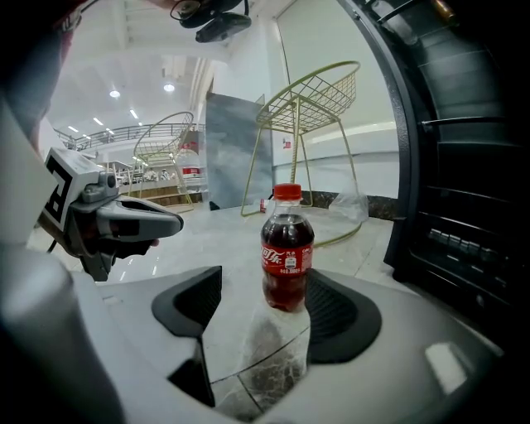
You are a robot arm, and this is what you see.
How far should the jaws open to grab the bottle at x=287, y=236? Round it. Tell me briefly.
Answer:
Approximately 5 centimetres.
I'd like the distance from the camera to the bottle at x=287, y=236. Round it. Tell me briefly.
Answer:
Around 11 centimetres.
